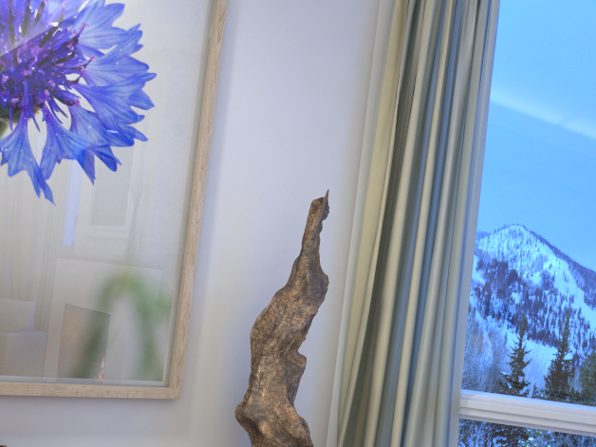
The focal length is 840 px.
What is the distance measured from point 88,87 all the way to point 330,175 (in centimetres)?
83

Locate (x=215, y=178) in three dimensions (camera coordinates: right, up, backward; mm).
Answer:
(-242, 130, -2508)

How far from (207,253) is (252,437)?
1.83 feet

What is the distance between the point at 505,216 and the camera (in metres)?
2.80

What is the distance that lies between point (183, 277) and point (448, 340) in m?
0.86

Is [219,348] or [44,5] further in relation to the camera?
[219,348]

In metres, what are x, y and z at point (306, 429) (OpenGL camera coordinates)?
(0.02, -0.59, -2.35)

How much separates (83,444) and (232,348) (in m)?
0.52

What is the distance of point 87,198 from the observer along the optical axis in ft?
7.48

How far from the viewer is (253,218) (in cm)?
258

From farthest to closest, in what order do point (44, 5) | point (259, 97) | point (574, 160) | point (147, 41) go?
point (574, 160), point (259, 97), point (147, 41), point (44, 5)

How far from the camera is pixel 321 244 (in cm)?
273

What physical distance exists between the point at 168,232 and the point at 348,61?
852 millimetres

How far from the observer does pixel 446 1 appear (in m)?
2.74

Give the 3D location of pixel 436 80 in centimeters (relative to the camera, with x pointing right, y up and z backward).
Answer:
(45, 46, -277)

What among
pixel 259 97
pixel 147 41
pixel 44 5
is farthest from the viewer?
pixel 259 97

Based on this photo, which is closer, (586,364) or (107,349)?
(107,349)

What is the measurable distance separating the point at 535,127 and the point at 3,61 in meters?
1.66

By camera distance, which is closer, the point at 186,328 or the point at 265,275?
the point at 186,328

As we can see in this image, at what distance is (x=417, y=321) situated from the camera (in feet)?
8.85

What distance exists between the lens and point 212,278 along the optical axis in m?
2.50

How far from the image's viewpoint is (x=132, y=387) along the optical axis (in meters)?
2.32

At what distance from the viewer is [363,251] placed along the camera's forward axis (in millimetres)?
2742
